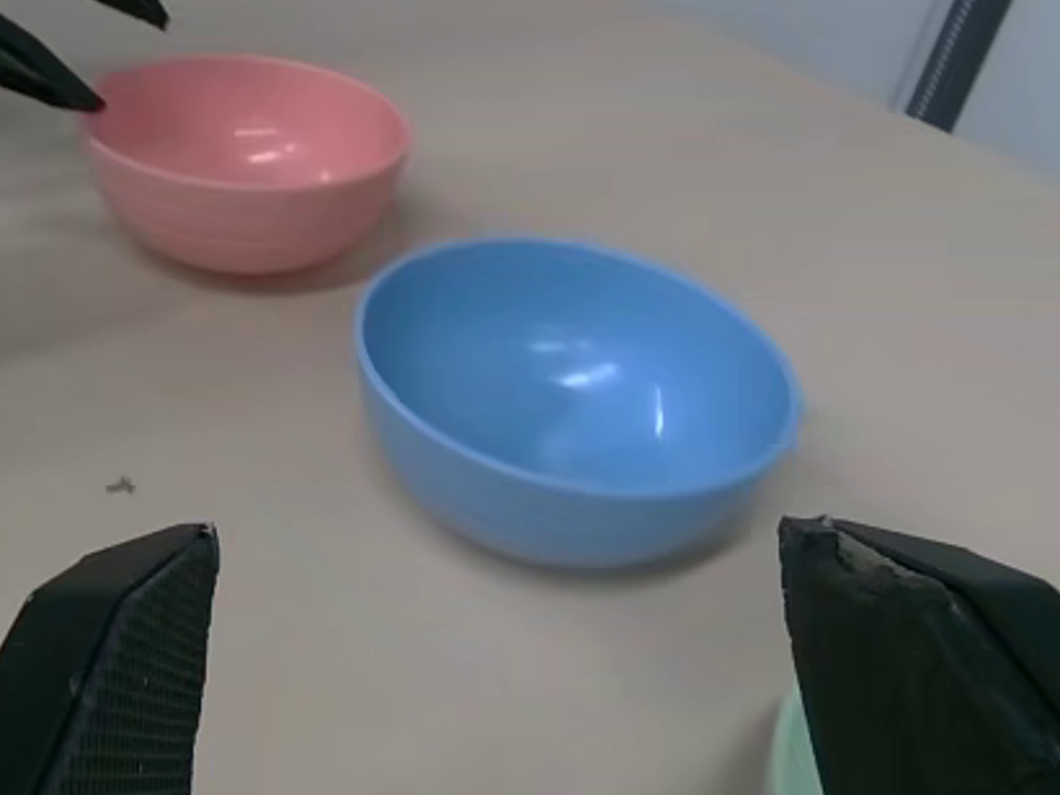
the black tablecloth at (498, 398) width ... No black tablecloth in view.
width (the round sky-blue plastic bowl at (576, 398)) ... 120 millimetres.
